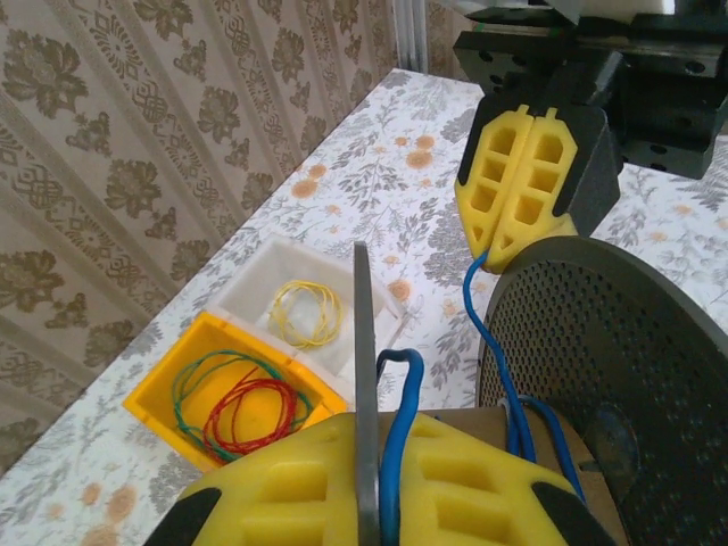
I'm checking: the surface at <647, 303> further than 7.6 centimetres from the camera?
yes
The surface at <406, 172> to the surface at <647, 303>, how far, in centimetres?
59.3 centimetres
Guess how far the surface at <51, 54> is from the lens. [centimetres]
38.3 centimetres
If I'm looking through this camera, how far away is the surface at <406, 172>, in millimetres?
669 millimetres
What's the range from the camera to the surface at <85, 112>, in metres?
0.422 metres
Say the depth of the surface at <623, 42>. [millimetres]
153 millimetres
